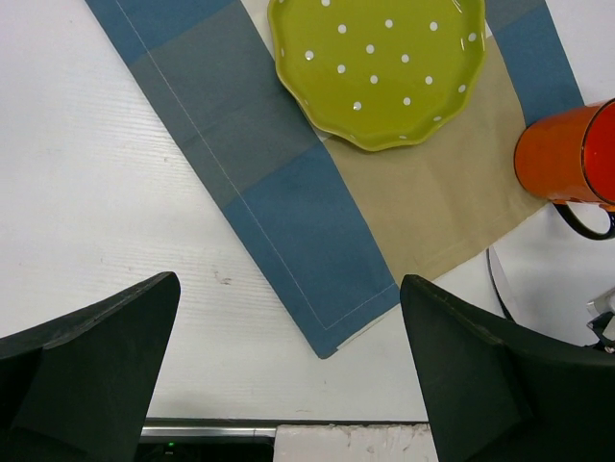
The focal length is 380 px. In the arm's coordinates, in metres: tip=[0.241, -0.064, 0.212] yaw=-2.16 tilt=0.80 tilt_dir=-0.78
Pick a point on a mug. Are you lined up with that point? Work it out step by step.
Mug: at (564, 154)
Going straight down, the gripper lands at: (254, 234)
Offset right in the image ~ 0.252 m
Offset up in the image ~ 0.071 m
Image right, in the arm's axes = (cos(yaw), sin(yaw)) = (cos(-2.16), sin(-2.16)) = (-0.556, -0.831)
Image up, in the arm's axes = (-sin(yaw), cos(yaw)) = (0.831, -0.556)
Move = offset right * image right + offset up * image up = 0.252 * (-0.556, -0.831) + 0.071 * (0.831, -0.556) = (-0.081, -0.249) m
Target = tip + move = (0.241, -0.064) + (-0.081, -0.249) = (0.160, -0.313) m
Length of the move = sqrt((-0.081)**2 + (-0.249)**2) = 0.262 m
Lined up (within 0.02 m)? 0.262 >= 0.02, so no
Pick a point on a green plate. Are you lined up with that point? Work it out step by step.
Green plate: at (379, 72)
Going straight down, the gripper lands at: (254, 234)
Offset right in the image ~ 0.110 m
Offset up in the image ~ 0.145 m
Image right, in the arm's axes = (cos(yaw), sin(yaw)) = (cos(-2.16), sin(-2.16)) = (-0.556, -0.831)
Image up, in the arm's axes = (-sin(yaw), cos(yaw)) = (0.831, -0.556)
Move = offset right * image right + offset up * image up = 0.110 * (-0.556, -0.831) + 0.145 * (0.831, -0.556) = (0.059, -0.172) m
Target = tip + move = (0.241, -0.064) + (0.059, -0.172) = (0.300, -0.236) m
Length of the move = sqrt(0.059**2 + (-0.172)**2) = 0.182 m
Lined up (within 0.02 m)? 0.182 >= 0.02, so no
